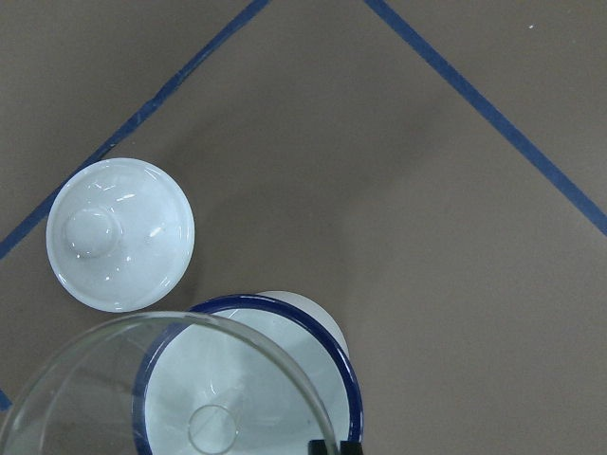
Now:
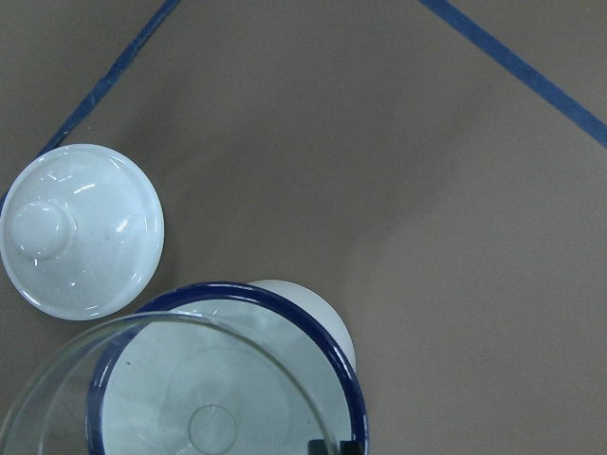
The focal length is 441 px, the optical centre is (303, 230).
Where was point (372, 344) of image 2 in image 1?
[365, 353]
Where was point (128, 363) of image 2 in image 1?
[169, 353]
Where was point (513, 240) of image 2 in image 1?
[492, 275]
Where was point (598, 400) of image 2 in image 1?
[551, 416]
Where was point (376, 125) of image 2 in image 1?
[384, 166]
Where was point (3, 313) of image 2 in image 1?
[40, 299]
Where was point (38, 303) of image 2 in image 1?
[77, 294]
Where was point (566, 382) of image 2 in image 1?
[526, 399]
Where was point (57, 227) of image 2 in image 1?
[107, 231]
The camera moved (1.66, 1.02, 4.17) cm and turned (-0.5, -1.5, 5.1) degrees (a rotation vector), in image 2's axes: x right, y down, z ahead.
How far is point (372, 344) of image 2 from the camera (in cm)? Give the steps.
Same point in image 1: (365, 353)
Lens distortion: small
With the camera's turn undone = (365, 353) rotated by (0.5, 1.5, -5.1) degrees = (387, 343)
Shift in x = 387 - 372 = 15 px
Pixels from centre = 387 - 303 = 84 px
Depth = (focal length * move right - pixels from centre * move ahead) / shift = (441 * 1.66 - 84 * 4.17) / 15 = (732.06 - 350.28) / 15 = 381.78 / 15 = 25.5 cm
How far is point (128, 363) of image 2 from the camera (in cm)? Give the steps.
Same point in image 1: (169, 353)
Lens distortion: small
With the camera's turn undone = (169, 353) rotated by (0.5, 1.5, -5.1) degrees = (193, 359)
Shift in x = 193 - 128 = 65 px
Pixels from centre = 193 - 303 = -110 px
Depth = (focal length * move right - pixels from centre * move ahead) / shift = (441 * 1.66 - (-110) * 4.17) / 65 = (732.06 - (-458.7)) / 65 = 1190.76 / 65 = 18.3 cm
